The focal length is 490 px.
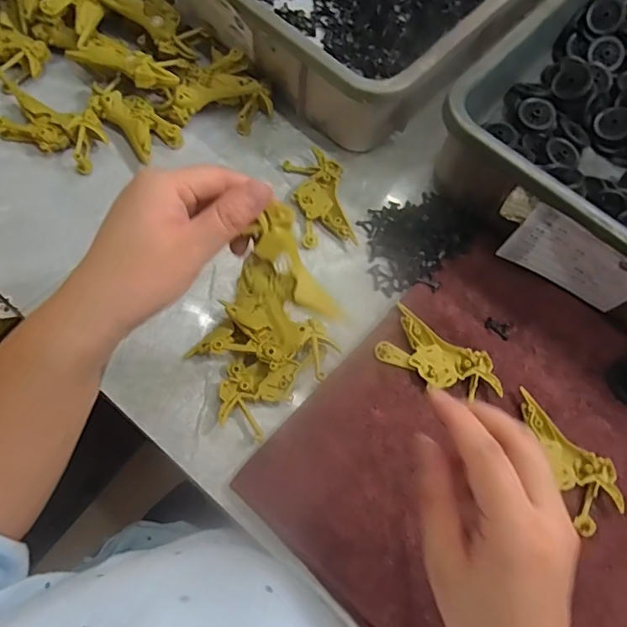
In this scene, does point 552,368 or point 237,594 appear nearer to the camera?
point 237,594

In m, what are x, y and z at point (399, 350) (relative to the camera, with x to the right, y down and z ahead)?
(0.071, 0.030, 0.406)

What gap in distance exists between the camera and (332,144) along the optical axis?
0.50 metres

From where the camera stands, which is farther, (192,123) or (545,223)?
(192,123)

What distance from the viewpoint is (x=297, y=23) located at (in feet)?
1.79

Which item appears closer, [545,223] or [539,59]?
[545,223]

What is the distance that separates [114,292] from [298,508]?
0.21 metres

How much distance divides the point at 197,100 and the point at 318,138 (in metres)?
0.12

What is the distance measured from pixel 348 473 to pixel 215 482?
0.10 meters

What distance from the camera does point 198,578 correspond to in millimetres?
256

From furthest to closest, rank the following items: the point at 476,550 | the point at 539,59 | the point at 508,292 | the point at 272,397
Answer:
1. the point at 539,59
2. the point at 508,292
3. the point at 272,397
4. the point at 476,550

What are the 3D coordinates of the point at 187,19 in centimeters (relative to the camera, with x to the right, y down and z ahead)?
(-12.8, -29.8, 50.2)

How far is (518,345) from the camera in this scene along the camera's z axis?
42.0cm

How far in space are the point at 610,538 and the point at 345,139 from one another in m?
0.41

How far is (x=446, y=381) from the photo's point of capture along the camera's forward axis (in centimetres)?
39.8

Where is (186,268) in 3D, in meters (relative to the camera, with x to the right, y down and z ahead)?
(-0.067, -0.024, 0.261)

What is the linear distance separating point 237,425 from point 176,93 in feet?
1.03

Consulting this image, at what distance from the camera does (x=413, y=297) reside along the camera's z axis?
1.393 feet

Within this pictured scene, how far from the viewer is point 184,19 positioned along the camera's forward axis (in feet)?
1.64

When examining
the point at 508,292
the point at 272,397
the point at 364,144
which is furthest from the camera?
the point at 364,144

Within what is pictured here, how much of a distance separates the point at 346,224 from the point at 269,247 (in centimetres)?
17.9

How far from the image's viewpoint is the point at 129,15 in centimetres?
49.2

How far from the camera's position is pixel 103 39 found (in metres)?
0.49
